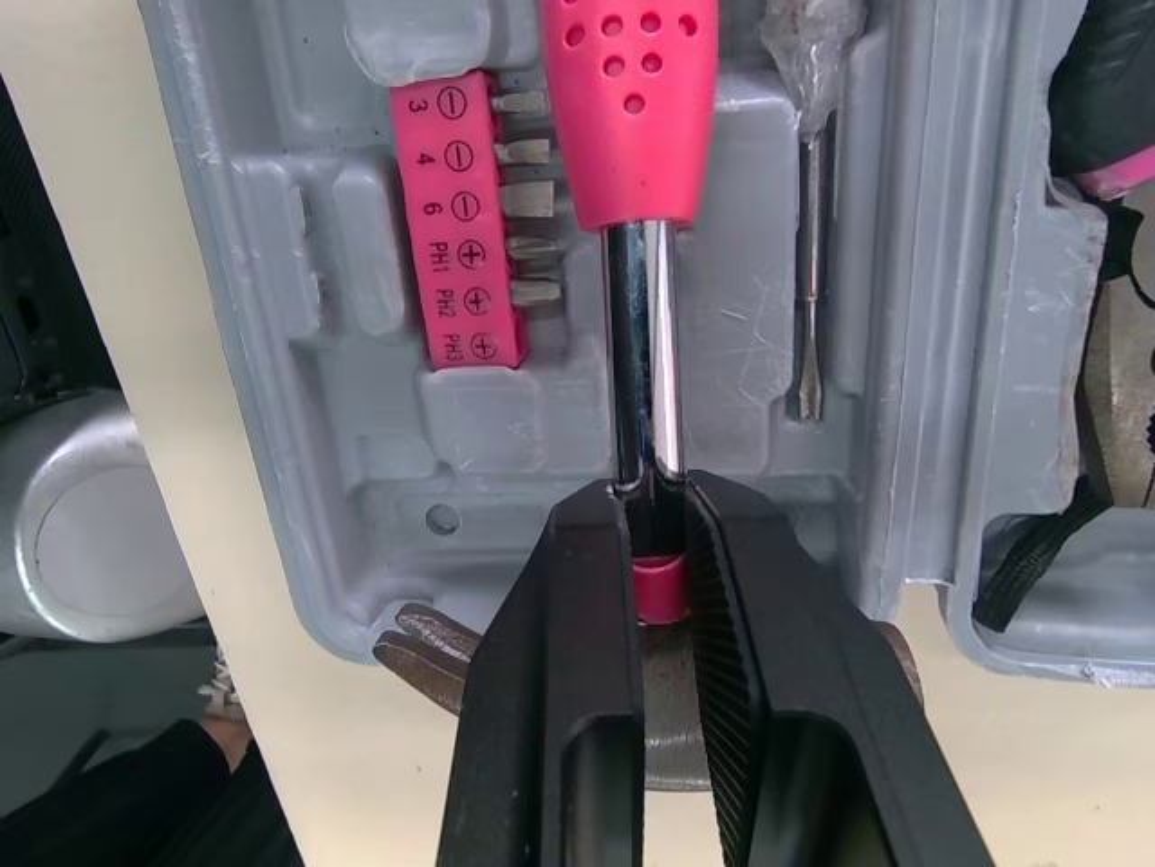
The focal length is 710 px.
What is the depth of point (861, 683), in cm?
6.2
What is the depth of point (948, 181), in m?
0.102
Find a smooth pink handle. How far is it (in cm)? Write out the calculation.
Location: (632, 64)
Edge pixels: (556, 115), (711, 115)
Apparent size = 711 - 556 = 155 px
Actual size ≈ 2.0 cm
Distance from the camera = focal length * actual size / apparent size = 710 * 2.0 / 155 = 9.2 cm
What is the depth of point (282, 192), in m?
0.117
